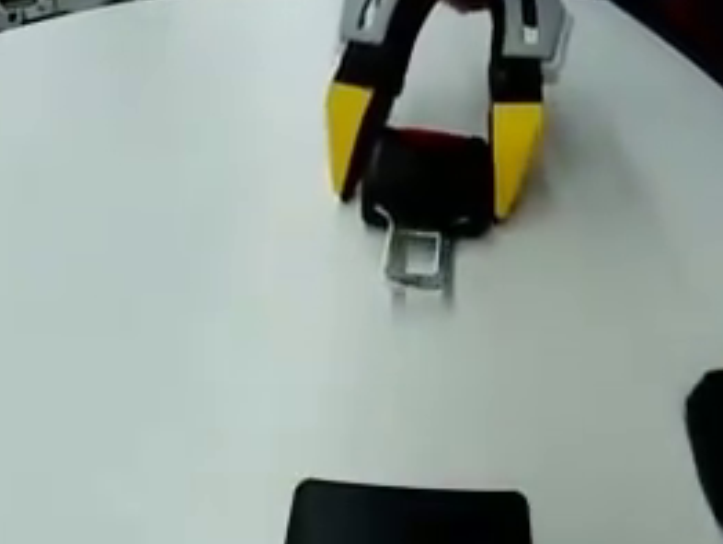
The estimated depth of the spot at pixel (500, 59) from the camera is 23 centimeters.
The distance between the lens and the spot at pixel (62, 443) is 16 centimeters.
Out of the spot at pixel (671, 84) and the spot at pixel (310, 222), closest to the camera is the spot at pixel (310, 222).
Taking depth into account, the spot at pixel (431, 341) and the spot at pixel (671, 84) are 35 centimeters apart.
